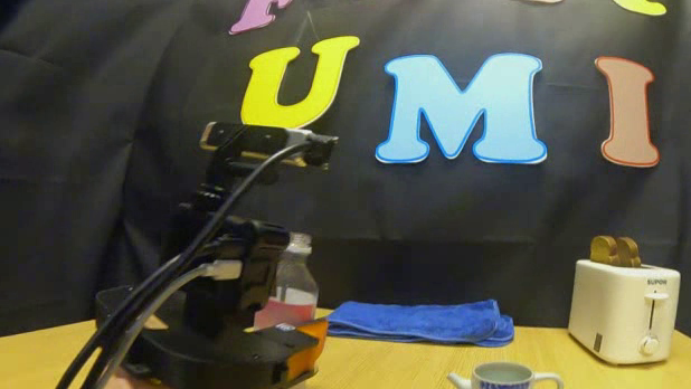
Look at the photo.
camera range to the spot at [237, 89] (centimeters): 93.5
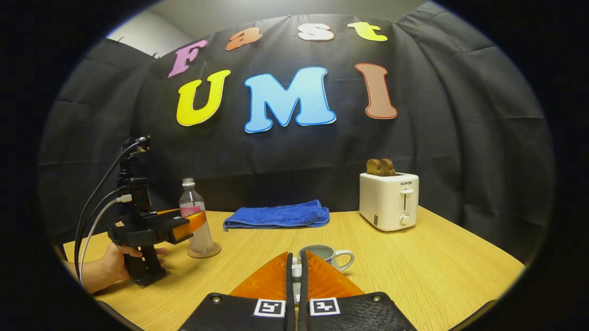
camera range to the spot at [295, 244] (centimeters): 38.5
